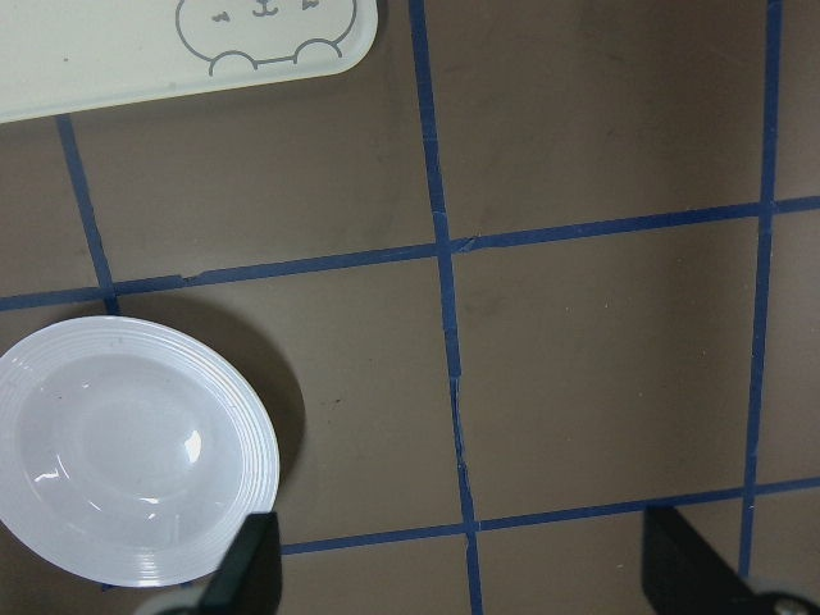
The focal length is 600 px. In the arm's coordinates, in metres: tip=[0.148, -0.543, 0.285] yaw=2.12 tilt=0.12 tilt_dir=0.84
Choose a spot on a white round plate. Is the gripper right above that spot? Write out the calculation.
White round plate: pixel (141, 454)
Going straight down, the gripper lands at: (416, 299)
Error right in the picture ≈ -0.216 m
Error up in the picture ≈ -0.117 m
Picture right, in the arm's axes = (cos(yaw), sin(yaw)) = (cos(2.12), sin(2.12)) = (-0.522, 0.853)
Picture up, in the arm's axes = (-sin(yaw), cos(yaw)) = (-0.853, -0.522)
Move = error right × picture right + error up × picture up = -0.216 × (-0.522, 0.853) + (-0.117) × (-0.853, -0.522) = (0.213, -0.123) m
Goal = tip + move = (0.148, -0.543) + (0.213, -0.123) = (0.361, -0.666) m
Length of the move = √(0.213² + (-0.123)²) = 0.246 m
Lined up (within 0.02 m)? 0.246 ≥ 0.02, so no
